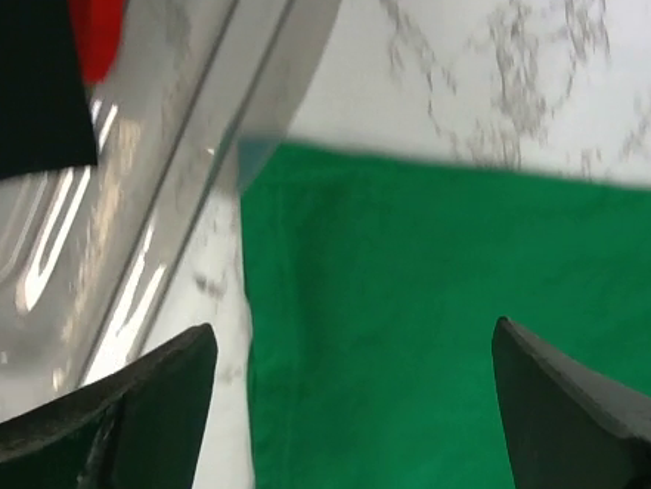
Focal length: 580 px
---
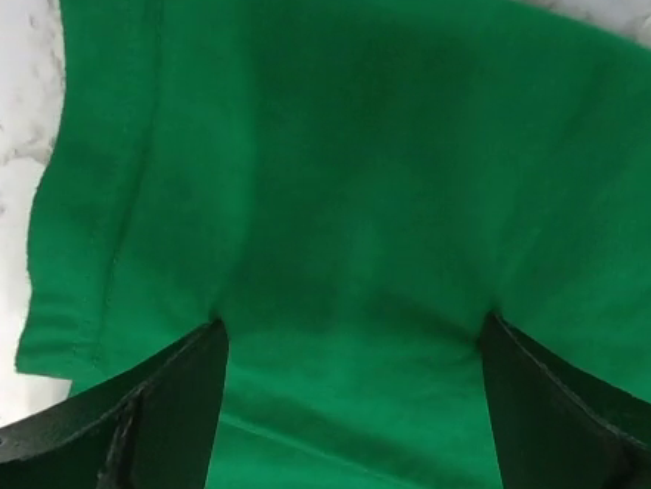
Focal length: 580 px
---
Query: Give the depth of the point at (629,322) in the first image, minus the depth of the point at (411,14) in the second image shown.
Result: 0.207 meters
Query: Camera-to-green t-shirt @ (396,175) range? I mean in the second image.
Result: About 0.133 meters
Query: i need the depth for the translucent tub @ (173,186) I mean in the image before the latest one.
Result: About 0.267 meters
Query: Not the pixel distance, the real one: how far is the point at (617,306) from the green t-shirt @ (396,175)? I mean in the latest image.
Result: About 0.064 meters
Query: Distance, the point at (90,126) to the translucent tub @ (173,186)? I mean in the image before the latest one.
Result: About 0.042 meters
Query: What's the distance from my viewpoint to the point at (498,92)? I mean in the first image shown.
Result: About 0.280 meters
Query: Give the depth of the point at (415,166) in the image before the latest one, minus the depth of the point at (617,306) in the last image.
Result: 0.144 meters
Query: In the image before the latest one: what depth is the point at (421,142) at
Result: About 0.280 meters
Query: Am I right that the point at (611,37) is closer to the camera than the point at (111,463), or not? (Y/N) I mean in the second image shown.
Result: N
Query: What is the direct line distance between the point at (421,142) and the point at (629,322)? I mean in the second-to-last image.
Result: About 0.167 meters
